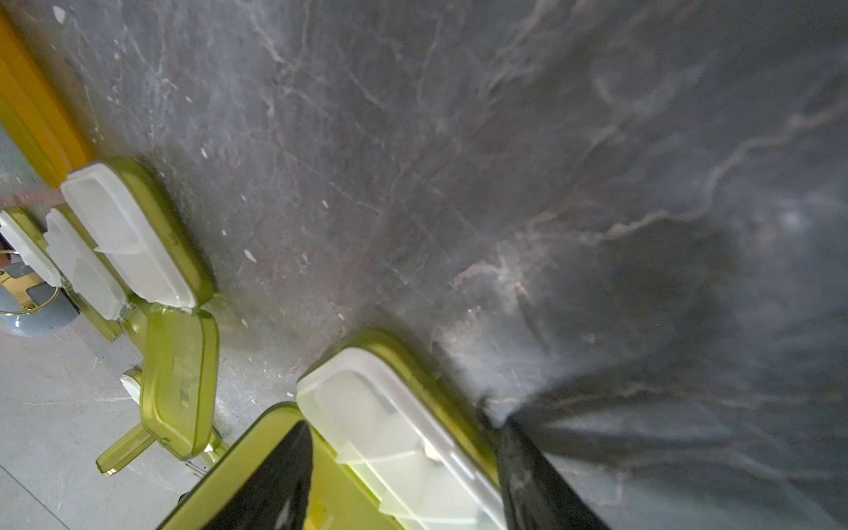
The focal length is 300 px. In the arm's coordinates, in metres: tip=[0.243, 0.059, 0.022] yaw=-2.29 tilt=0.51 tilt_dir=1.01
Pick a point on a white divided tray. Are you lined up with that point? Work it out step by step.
White divided tray: pixel (384, 433)
Where the gripper would land: (412, 432)
Gap right in the picture ≈ -0.011 m
Gap up in the picture ≈ -0.011 m
Picture right, in the arm's axes = (cos(yaw), sin(yaw)) = (cos(-2.29), sin(-2.29)) = (-0.659, -0.752)
Picture up, in the arm's axes = (-sin(yaw), cos(yaw)) = (0.752, -0.659)
Move = gap right × picture right + gap up × picture up = -0.011 × (-0.659, -0.752) + (-0.011) × (0.752, -0.659) = (-0.001, 0.016) m
New position = tip + move = (0.243, 0.059) + (-0.001, 0.016) = (0.242, 0.075) m
Distance to move = √((-0.001)² + 0.016²) = 0.016 m
Lined up (within 0.02 m)? 0.016 < 0.02, so yes
